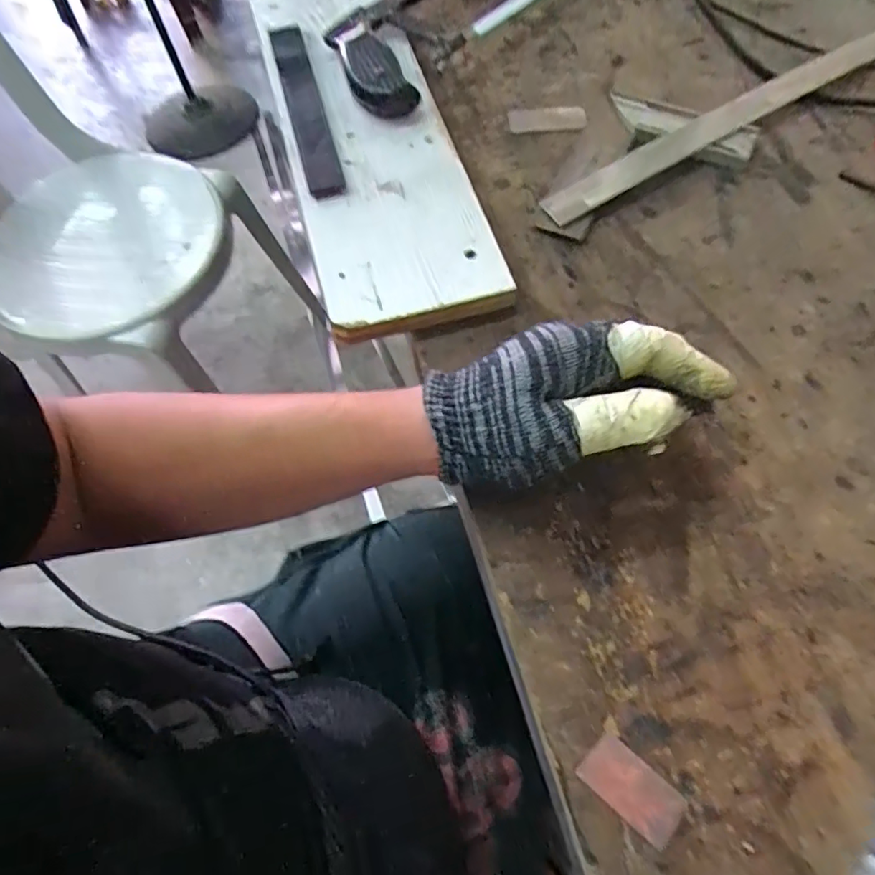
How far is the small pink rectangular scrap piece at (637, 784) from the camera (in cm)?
26.6
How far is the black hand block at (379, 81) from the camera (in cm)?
46.4
